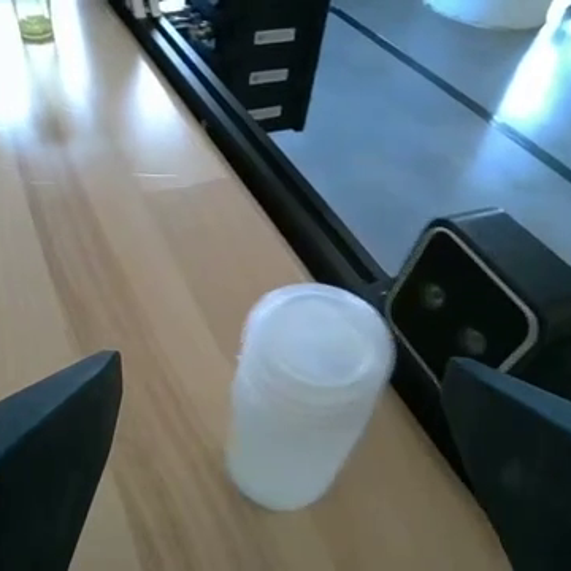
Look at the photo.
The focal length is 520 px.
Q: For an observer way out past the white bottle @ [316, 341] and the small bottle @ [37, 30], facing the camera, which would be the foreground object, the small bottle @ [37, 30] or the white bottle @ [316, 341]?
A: The small bottle.
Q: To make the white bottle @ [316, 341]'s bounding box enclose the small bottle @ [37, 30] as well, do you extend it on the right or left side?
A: Left.
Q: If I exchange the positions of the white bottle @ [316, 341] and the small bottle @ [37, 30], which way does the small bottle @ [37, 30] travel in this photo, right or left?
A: Right.
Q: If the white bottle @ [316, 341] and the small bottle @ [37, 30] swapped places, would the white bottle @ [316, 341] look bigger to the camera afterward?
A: No.
